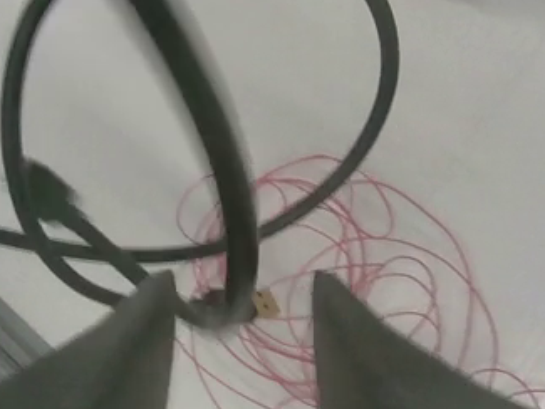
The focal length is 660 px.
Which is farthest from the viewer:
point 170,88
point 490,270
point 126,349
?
point 170,88

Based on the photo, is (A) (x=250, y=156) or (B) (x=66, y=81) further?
(B) (x=66, y=81)

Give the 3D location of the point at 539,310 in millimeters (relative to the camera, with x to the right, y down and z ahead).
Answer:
(160, 63, 398)

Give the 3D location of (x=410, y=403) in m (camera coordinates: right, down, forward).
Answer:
(0.017, 0.024, 0.079)

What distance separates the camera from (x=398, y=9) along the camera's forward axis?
463mm

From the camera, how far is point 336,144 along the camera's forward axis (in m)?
0.454

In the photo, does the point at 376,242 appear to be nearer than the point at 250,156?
Yes

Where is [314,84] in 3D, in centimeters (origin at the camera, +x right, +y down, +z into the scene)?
(3.0, -8.5, 46.8)

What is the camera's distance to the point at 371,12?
0.458 m

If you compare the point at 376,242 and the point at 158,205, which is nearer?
the point at 376,242

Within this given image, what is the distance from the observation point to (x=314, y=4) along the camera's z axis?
48.1cm

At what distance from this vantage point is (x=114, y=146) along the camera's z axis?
50.2 cm

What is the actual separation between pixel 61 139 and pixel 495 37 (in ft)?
1.077

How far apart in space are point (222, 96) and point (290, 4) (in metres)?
0.084

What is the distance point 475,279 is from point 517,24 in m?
0.170

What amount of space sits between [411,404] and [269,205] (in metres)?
0.381

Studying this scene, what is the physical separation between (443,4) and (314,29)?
0.294 ft

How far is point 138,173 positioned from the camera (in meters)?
0.491

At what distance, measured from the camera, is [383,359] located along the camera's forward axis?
95 mm

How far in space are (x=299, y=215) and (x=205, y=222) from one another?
0.070 metres

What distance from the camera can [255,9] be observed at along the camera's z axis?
493 mm

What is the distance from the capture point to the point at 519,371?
394mm

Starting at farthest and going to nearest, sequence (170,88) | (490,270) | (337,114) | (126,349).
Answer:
(170,88)
(337,114)
(490,270)
(126,349)
